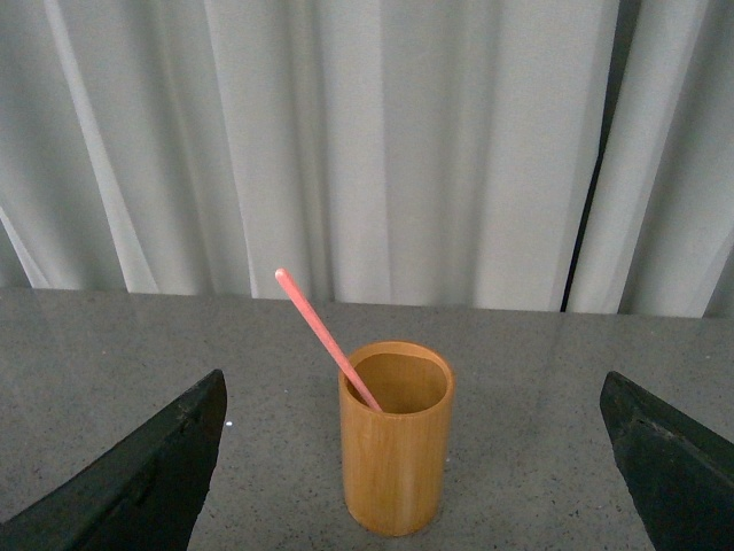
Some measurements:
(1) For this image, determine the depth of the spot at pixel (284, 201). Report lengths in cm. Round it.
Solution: That's 59cm.
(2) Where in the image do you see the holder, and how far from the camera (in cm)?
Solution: (396, 455), 31cm
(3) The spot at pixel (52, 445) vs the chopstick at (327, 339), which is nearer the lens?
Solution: The nearer one is the chopstick at (327, 339).
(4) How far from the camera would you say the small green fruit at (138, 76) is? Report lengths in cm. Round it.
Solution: I don't see any small green fruit in this image.
